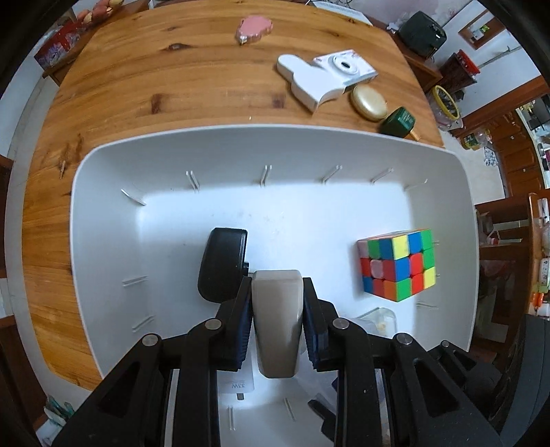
How much further from the lens than the beige block seen at x=276, y=319 is pixel x=209, y=226?
3.3 inches
For this image, determine the depth of the white holder seen at x=305, y=80.
7.0 inches
Camera distance of the round gold tin seen at x=370, y=101?
7.8 inches
closest to cam between the wooden table seen at x=137, y=86 and the white plug seen at x=237, y=384?
the white plug
Distance from the wooden table seen at x=137, y=86 to the white bin seen at x=102, y=179?
6.4 inches
How much farther from the camera is the green bottle seen at x=398, y=122 than the colour cube seen at x=396, y=263?
1.7 inches
Between the white bin seen at x=102, y=179 and pixel x=269, y=406, which is further from where the shot was taken?
pixel x=269, y=406
